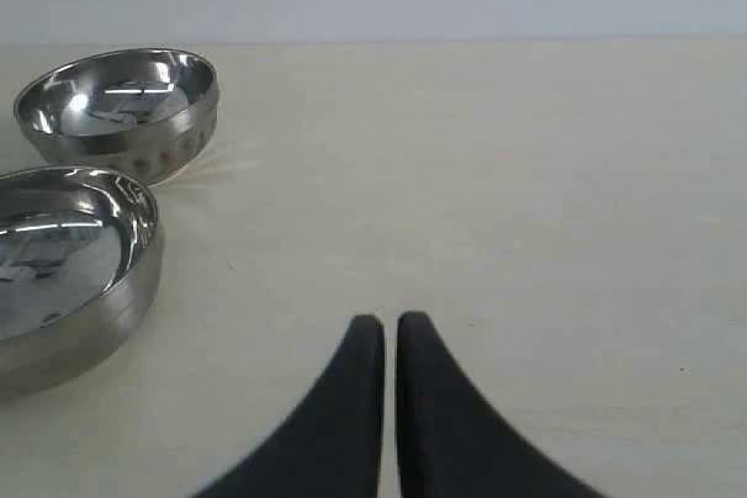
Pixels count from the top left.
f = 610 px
Measured against the claw, the wider plain steel bowl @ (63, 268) lies left.
Along the gripper's pointing direction, the wider plain steel bowl lies ahead of the fingertips by 0.208 meters.
